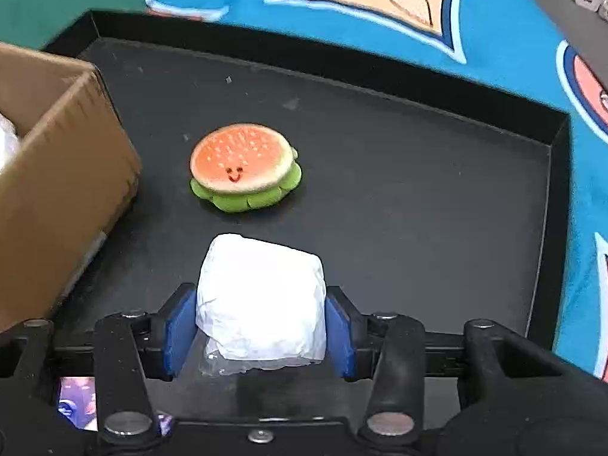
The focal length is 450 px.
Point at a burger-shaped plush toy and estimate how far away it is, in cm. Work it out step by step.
Pixel: (243, 168)
Edge pixels: (192, 176), (296, 157)
Size in the image = √((296 - 192)² + (176 - 157)²) = 106 px
Real size ≈ 6.0 cm
Distance = focal length × real size / size in the image = 450 × 6.0 / 106 = 25.5 cm
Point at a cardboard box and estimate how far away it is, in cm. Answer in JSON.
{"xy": [20, 244], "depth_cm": 18.2}
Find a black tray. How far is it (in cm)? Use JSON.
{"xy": [429, 203], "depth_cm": 25.3}
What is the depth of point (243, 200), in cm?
24.6
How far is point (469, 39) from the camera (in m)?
0.341
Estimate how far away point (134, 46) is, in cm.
37.7
